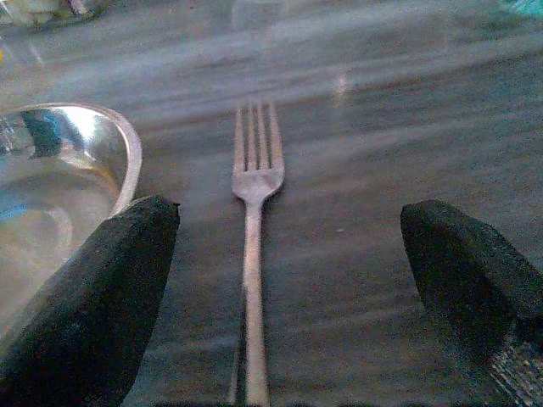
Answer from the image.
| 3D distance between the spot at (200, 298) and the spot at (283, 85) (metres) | 0.140 |
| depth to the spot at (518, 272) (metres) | 0.062 |
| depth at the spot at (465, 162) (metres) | 0.133 |
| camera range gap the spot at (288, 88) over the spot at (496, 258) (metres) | 0.132 |
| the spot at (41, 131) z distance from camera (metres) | 0.163 |
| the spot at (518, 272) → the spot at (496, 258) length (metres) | 0.004 |
